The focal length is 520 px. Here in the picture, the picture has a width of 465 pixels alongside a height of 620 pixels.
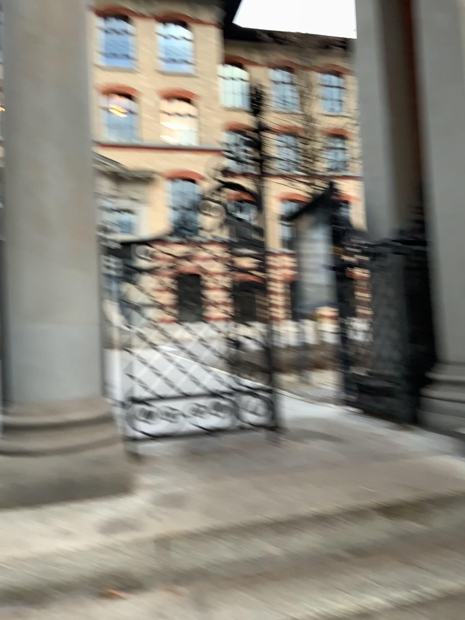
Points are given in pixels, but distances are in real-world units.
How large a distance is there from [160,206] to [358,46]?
6.21 ft

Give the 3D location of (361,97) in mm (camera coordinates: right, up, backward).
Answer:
(882, 1406, -3520)

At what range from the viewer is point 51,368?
6.59 feet

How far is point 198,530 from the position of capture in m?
1.62

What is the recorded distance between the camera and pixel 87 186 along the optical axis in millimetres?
2141

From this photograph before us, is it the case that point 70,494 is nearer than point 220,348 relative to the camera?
Yes

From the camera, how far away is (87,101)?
2.17 m

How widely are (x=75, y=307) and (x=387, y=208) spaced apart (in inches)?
85.5

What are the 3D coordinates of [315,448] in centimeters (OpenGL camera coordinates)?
(40, -69, -248)

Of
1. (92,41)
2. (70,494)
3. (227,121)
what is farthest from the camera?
(227,121)

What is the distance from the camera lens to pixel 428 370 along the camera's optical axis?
291 cm

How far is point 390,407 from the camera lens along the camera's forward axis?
131 inches

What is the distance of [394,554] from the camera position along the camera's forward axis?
161 centimetres

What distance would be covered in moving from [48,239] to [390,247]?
200 centimetres

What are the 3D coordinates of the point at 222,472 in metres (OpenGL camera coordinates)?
(-0.04, -0.69, -2.12)

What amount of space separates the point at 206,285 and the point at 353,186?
1.49m

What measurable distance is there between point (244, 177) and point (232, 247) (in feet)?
1.32

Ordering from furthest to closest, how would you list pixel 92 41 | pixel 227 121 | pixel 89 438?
pixel 227 121, pixel 92 41, pixel 89 438

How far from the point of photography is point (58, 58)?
2.11 m

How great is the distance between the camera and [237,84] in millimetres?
2855

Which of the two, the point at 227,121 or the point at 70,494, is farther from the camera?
the point at 227,121

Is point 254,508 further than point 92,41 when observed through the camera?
No

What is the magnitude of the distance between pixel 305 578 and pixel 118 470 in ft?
2.63
